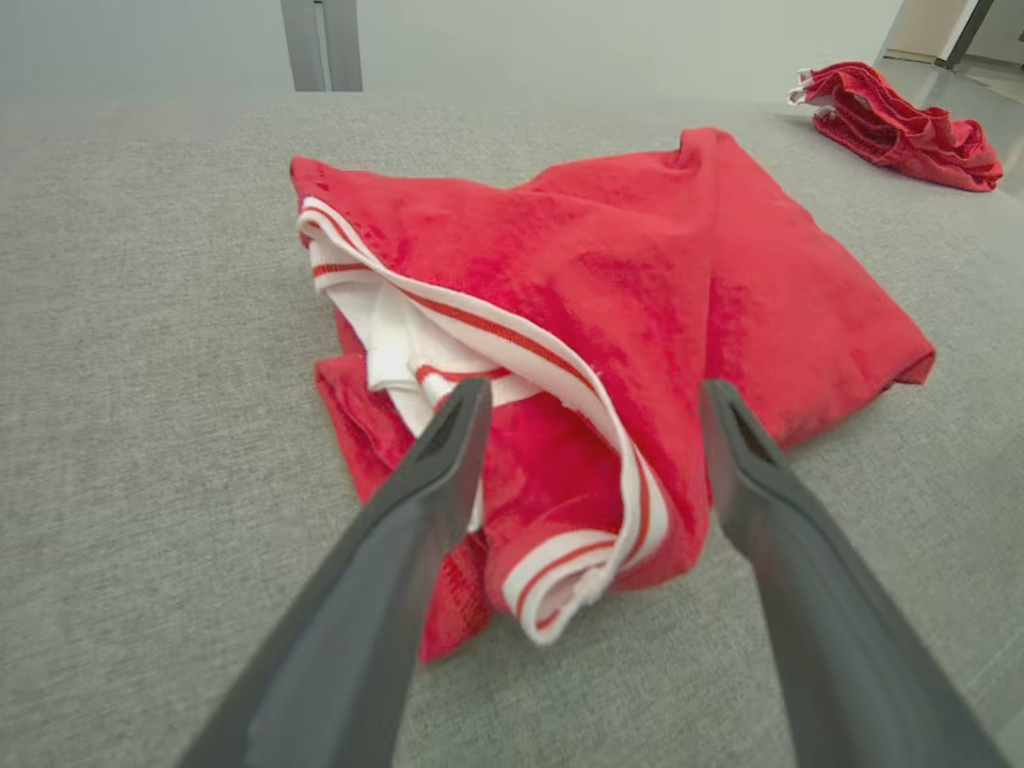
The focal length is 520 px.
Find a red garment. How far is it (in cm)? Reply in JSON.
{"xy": [628, 278], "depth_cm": 15.4}
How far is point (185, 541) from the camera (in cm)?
12.9
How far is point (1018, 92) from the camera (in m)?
3.446
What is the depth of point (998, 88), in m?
3.429
